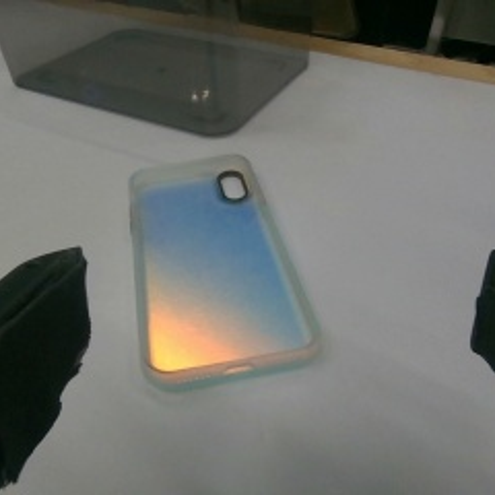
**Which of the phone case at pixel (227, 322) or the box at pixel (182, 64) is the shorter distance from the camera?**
phone case

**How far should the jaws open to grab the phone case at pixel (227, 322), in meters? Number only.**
0.076

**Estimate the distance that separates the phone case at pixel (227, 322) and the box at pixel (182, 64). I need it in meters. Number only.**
0.178

